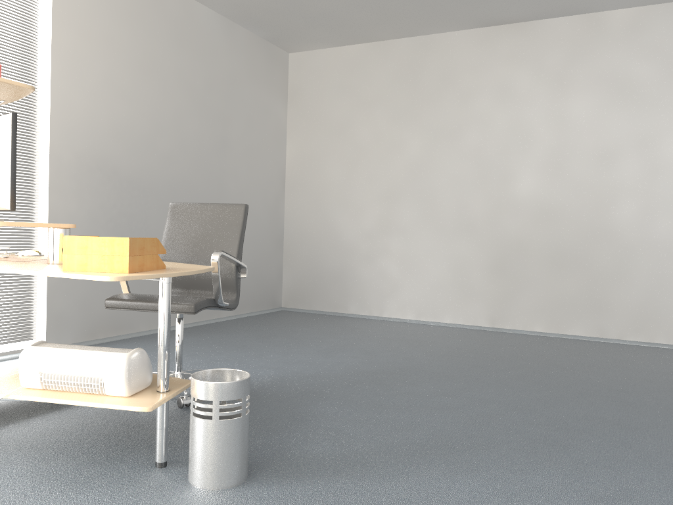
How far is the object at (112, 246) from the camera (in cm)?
205.0
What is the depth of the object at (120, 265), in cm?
205.1
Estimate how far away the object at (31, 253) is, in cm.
291.4
